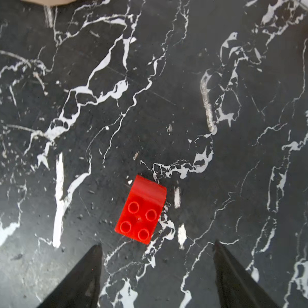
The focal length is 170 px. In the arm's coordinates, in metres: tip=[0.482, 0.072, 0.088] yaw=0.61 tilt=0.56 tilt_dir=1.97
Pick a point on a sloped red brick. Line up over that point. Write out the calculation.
Sloped red brick: pixel (141, 213)
Spot straight below the gripper: (151, 225)
Error right in the image ≈ -0.009 m
Error up in the image ≈ 0.009 m
Image right, in the arm's axes = (cos(yaw), sin(yaw)) = (cos(0.61), sin(0.61)) = (0.820, 0.573)
Image up, in the arm's axes = (-sin(yaw), cos(yaw)) = (-0.573, 0.820)
Move = error right * image right + error up * image up = -0.009 * (0.820, 0.573) + 0.009 * (-0.573, 0.820) = (-0.013, 0.002) m
Goal = tip + move = (0.482, 0.072) + (-0.013, 0.002) = (0.469, 0.074) m
Distance to move = sqrt((-0.013)^2 + 0.002^2) = 0.013 m
Lined up to begin with (within 0.02 m)? 0.013 < 0.02, so yes
